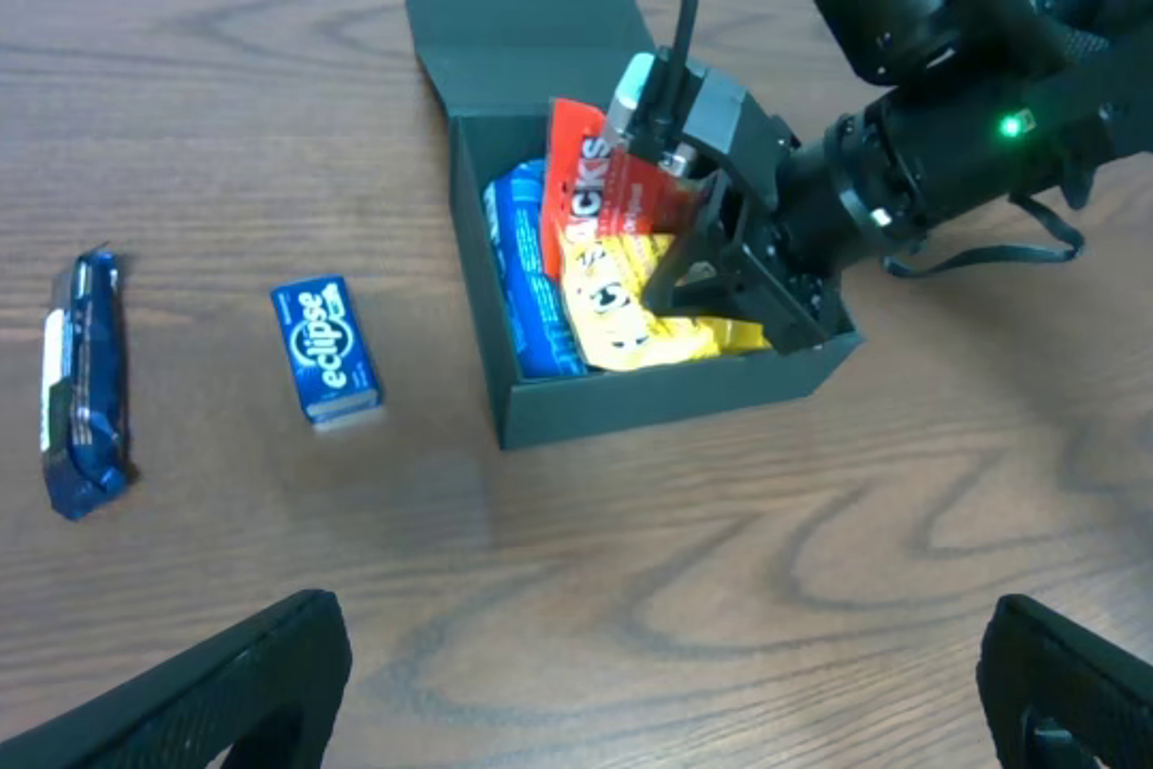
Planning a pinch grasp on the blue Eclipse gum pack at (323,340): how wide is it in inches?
1.5 inches
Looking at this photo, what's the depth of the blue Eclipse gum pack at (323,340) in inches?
14.7 inches
